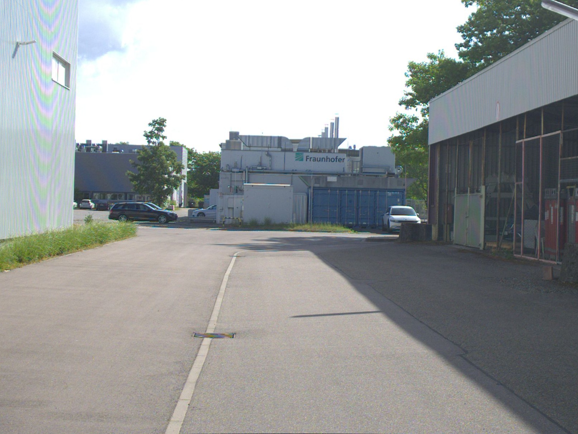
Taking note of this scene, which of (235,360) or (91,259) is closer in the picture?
(235,360)

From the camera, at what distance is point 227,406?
31.4 feet

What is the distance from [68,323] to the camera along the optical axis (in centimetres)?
1524

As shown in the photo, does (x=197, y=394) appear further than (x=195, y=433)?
Yes

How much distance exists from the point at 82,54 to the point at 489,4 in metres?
21.6

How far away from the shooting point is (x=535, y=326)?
608 inches

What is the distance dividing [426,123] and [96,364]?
164 ft

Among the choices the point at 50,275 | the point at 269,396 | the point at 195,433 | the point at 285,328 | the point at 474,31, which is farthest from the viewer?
the point at 474,31

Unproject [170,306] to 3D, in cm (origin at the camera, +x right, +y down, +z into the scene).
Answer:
(-177, 133, 1848)

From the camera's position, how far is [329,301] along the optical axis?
1961cm

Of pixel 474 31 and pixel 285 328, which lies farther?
pixel 474 31

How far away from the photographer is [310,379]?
1089cm

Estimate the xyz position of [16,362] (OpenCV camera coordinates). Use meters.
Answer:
(-2.52, 1.33, 11.41)

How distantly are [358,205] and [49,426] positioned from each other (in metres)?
70.4

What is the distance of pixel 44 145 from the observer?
1598 inches

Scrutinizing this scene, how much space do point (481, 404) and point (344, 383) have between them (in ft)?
5.34

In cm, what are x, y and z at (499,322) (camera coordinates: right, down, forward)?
(273, 135, 1608)

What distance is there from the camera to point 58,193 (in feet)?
143

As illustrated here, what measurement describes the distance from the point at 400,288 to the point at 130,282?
4.90 meters

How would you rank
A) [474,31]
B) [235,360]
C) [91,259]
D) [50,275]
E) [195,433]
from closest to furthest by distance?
[195,433], [235,360], [50,275], [91,259], [474,31]

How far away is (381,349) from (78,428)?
526 cm

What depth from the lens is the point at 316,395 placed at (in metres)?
10.1

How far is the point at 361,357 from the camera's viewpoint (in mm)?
12494
